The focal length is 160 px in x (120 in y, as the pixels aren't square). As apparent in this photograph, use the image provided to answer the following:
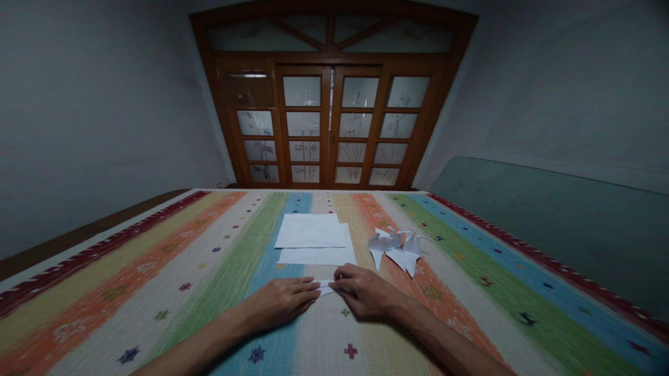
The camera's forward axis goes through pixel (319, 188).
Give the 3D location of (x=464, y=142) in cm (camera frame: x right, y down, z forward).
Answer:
(144.3, -61.4, 162.1)

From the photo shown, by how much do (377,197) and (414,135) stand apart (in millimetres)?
1798

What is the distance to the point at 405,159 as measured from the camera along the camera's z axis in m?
2.328

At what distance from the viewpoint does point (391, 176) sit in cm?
249.0

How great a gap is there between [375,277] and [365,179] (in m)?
2.226

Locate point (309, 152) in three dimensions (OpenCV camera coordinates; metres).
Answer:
(-0.141, -0.655, 2.218)

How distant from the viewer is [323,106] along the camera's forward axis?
1.898 m

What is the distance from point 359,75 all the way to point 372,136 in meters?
0.818

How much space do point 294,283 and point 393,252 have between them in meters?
0.298

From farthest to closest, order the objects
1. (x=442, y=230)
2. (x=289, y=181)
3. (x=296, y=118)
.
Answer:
(x=289, y=181) > (x=296, y=118) > (x=442, y=230)

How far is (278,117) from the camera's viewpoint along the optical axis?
1.966 metres

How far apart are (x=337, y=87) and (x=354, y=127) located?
558 millimetres

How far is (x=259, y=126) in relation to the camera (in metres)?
2.018

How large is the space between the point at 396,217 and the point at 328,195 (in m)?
0.347

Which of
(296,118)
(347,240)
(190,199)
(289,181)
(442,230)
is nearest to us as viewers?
(347,240)

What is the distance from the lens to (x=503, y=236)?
22.51 inches

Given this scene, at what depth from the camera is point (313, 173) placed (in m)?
2.459

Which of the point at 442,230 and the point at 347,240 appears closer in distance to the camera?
the point at 347,240

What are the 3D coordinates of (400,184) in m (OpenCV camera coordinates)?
(1.307, -0.104, 2.662)

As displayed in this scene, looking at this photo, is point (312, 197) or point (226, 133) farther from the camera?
point (226, 133)

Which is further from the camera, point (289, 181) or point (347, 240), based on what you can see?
point (289, 181)

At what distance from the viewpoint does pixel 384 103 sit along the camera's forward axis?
181.0cm

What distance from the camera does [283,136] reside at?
2.090m
